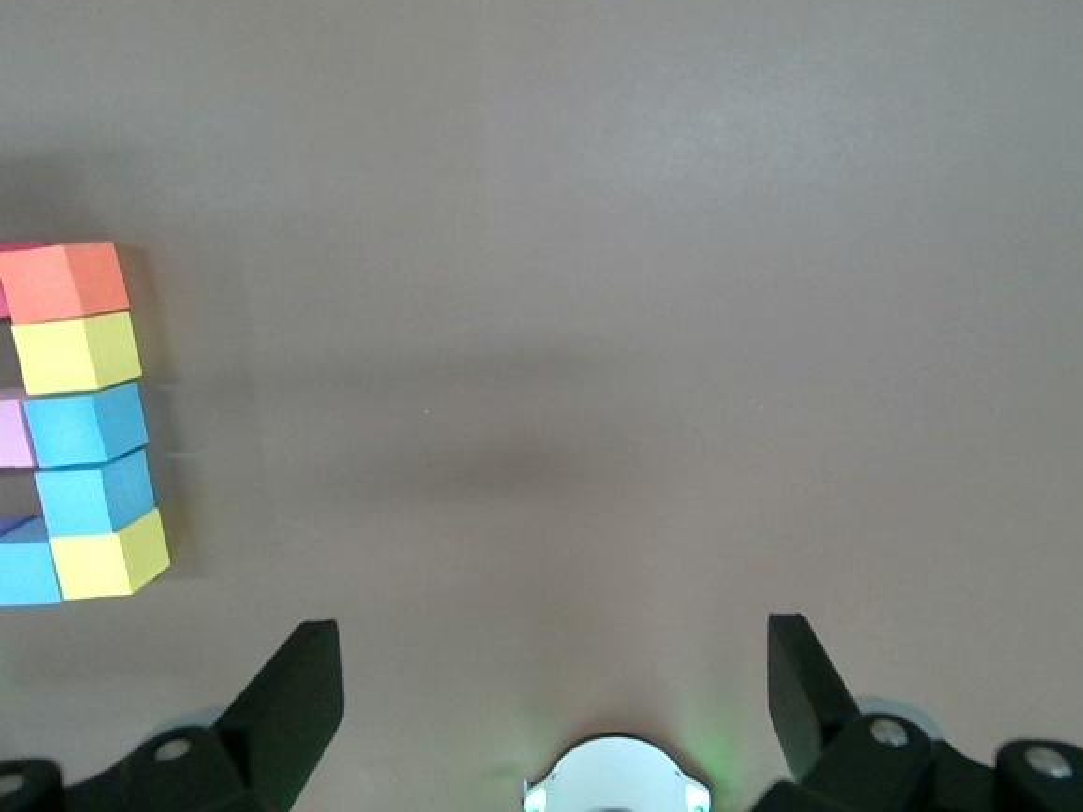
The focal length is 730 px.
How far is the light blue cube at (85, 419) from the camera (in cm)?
64.5
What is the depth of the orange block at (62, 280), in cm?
60.0
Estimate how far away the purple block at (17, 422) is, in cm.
63.4
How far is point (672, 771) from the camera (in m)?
0.72
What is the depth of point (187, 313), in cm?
65.7
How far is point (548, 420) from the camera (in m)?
0.67
